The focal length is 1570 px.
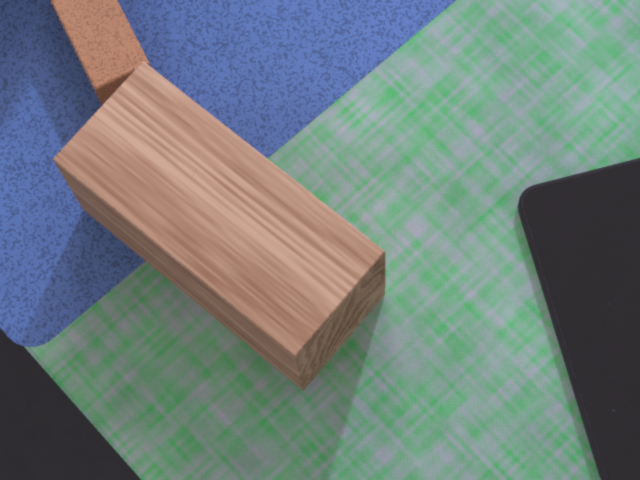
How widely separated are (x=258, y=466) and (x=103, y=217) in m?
0.136

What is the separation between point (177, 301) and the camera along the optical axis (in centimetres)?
74.5

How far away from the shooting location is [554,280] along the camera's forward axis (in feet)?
2.402

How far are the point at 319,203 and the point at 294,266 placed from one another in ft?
0.099

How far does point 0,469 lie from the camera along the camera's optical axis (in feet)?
4.763

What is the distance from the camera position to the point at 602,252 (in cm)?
73.5

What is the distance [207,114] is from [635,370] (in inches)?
8.95

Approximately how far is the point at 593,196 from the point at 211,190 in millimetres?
187

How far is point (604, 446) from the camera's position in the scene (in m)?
0.709

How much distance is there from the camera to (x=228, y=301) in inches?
26.28

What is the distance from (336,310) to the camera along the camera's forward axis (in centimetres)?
66.8

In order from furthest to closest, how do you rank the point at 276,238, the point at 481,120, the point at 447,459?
the point at 481,120 > the point at 447,459 > the point at 276,238

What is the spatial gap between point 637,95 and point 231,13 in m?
0.205

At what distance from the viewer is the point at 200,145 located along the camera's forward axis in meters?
0.688

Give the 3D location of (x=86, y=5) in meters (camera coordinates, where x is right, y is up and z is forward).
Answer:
(-0.113, 0.114, 0.760)

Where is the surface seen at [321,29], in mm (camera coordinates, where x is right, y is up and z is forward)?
(1, 105, 782)

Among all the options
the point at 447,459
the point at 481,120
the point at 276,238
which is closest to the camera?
the point at 276,238

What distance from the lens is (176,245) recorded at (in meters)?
0.676

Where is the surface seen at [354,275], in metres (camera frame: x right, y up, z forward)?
(0.015, -0.015, 0.669)

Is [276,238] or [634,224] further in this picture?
[634,224]

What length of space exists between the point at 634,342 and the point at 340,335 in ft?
0.445
